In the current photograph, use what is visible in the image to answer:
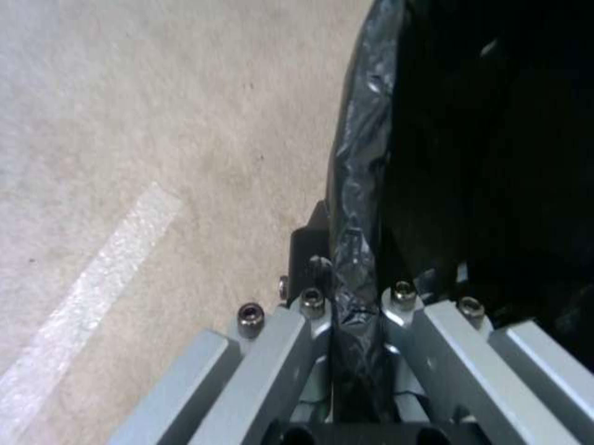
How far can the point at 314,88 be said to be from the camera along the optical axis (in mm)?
412

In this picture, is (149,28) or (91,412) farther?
(149,28)

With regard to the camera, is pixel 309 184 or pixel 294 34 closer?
pixel 309 184

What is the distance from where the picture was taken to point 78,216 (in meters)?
0.33

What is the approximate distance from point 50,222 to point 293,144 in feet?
0.92

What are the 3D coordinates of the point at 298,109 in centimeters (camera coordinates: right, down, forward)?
(0.1, -11.8, 40.1)

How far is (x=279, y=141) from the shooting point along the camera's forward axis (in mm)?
384

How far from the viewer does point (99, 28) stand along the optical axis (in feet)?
1.33

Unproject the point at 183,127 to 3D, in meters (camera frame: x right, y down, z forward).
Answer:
(-0.143, -0.095, 0.377)

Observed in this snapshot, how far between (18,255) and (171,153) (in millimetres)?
173

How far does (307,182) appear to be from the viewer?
371mm

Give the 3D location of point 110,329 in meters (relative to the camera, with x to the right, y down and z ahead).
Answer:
(-0.189, 0.077, 0.302)

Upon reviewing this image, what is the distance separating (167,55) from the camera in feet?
1.33

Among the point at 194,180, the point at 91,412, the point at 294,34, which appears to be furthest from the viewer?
the point at 294,34

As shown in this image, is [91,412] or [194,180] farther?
[194,180]

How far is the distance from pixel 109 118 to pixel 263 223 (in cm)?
21.7

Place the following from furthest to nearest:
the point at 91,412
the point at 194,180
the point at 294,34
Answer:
1. the point at 294,34
2. the point at 194,180
3. the point at 91,412

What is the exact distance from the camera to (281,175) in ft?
1.22

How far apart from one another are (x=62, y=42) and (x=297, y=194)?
348mm

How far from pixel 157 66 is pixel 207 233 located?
0.641ft

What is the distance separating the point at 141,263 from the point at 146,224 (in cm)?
3.4

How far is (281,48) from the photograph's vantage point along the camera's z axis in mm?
428

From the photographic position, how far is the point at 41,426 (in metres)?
0.27
